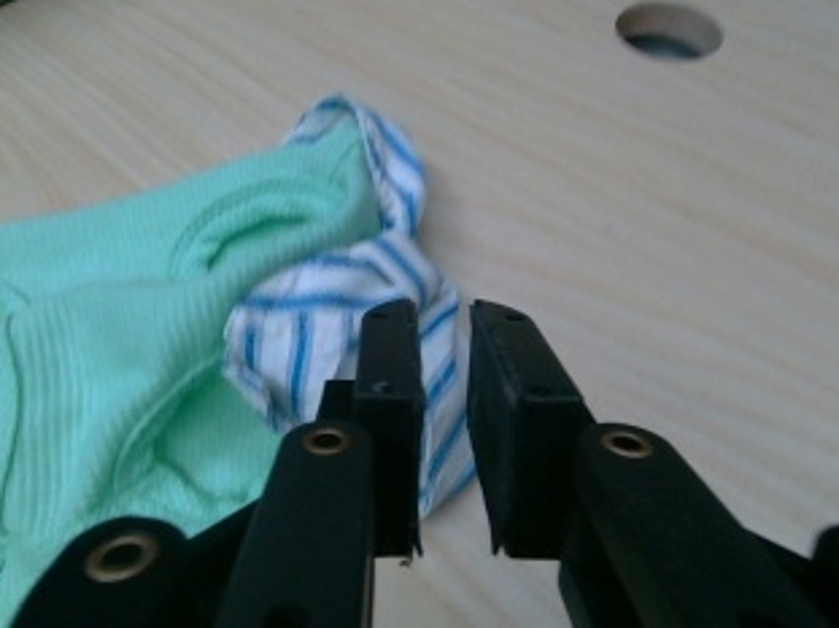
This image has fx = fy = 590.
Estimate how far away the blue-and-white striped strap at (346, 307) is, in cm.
18.7
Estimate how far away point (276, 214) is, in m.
0.220
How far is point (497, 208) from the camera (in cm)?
22.6
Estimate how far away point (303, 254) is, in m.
0.192
